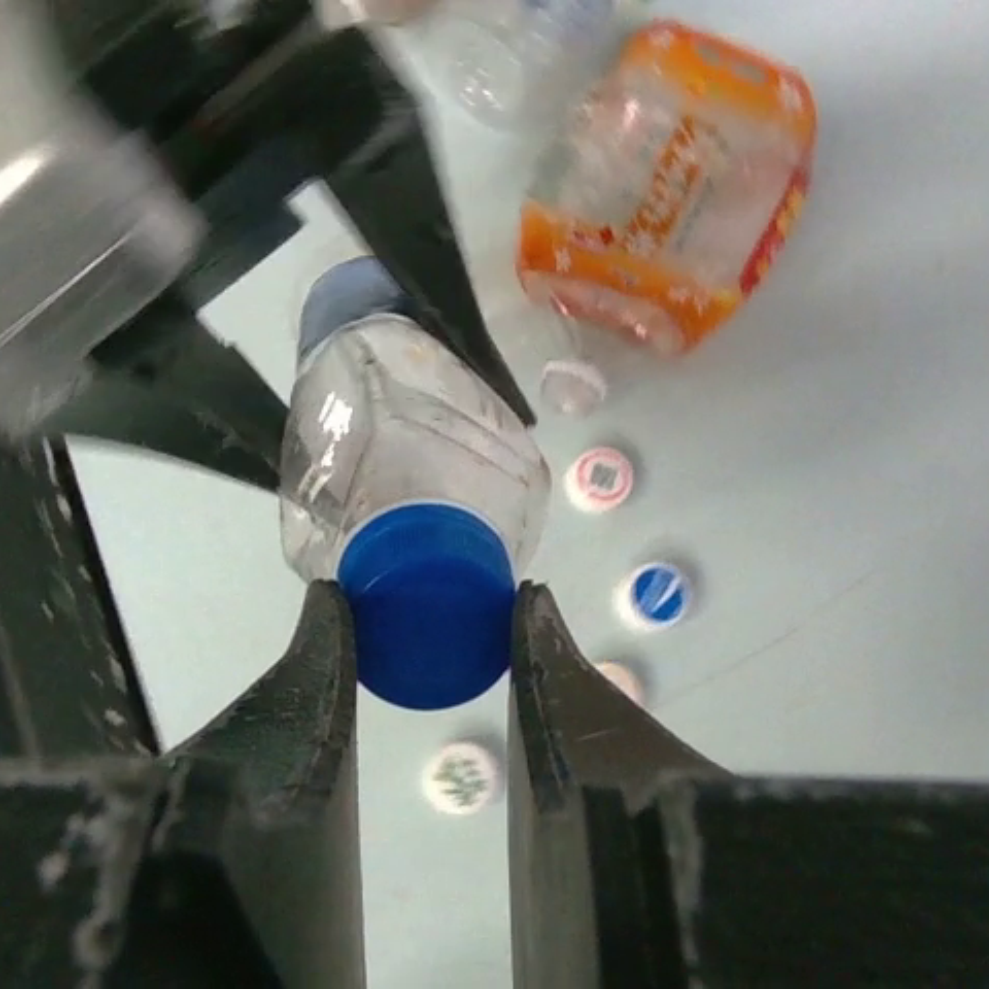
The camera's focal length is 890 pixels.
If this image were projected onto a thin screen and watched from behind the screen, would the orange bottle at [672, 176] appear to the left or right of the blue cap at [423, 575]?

left

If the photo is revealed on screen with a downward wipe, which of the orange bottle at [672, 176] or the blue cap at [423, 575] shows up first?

the orange bottle

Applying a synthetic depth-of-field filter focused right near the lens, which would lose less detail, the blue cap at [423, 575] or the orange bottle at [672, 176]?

the blue cap

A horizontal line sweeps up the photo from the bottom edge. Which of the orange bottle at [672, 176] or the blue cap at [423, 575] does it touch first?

the blue cap

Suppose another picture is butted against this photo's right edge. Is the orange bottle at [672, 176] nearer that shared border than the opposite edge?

yes

